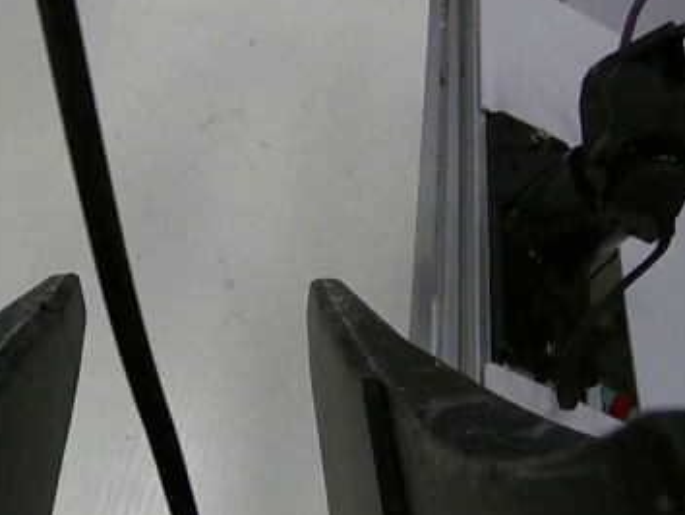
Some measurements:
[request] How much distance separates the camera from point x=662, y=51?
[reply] 41.8 cm.
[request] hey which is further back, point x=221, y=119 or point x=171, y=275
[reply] Point x=221, y=119.
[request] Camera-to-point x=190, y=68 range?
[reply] 44.5 cm.
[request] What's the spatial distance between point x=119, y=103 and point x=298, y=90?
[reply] 12.6 cm.
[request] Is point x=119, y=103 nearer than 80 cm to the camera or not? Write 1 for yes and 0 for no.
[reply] 1
